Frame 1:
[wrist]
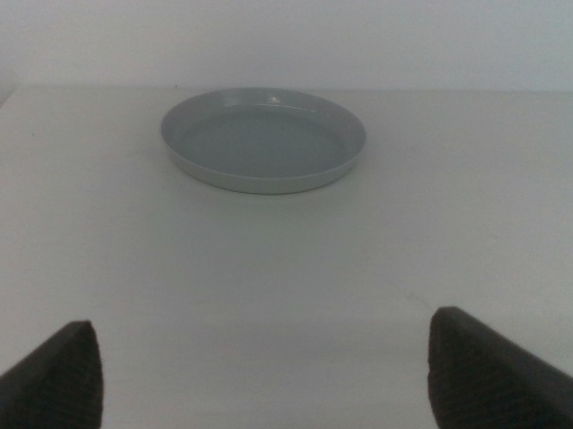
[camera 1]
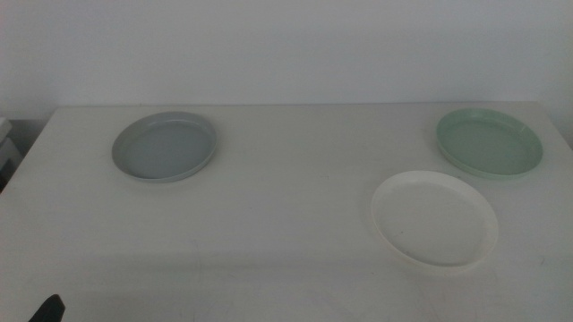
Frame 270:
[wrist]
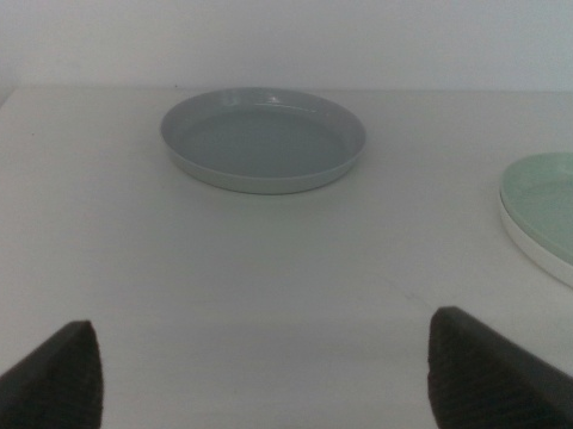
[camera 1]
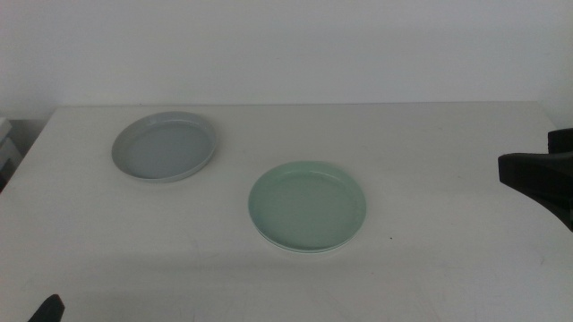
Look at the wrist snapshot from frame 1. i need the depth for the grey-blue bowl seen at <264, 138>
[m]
0.525 m.
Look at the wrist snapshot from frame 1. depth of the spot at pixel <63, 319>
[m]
0.313 m.
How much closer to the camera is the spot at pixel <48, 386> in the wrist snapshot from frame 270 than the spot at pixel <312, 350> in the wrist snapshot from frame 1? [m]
0.218 m.
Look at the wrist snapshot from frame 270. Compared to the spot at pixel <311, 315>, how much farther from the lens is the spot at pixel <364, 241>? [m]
0.067 m.
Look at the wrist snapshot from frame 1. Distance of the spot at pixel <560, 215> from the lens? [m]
0.443 m.
